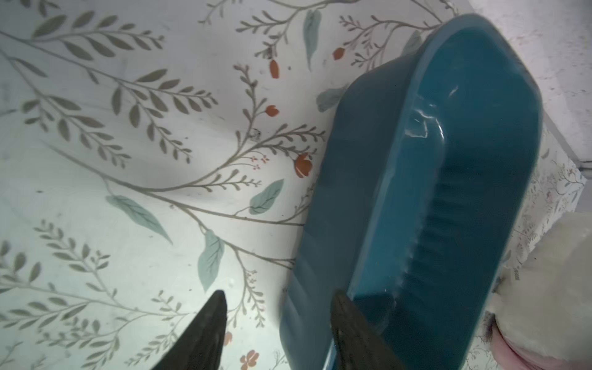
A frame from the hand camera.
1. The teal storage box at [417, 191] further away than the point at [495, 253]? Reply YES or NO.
YES
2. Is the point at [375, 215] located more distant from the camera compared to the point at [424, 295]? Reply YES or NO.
NO
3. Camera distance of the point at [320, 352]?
11.1 centimetres
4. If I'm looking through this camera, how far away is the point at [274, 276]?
15.7 centimetres
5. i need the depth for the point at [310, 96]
14.2 centimetres
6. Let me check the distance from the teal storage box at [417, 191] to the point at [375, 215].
14.1 centimetres
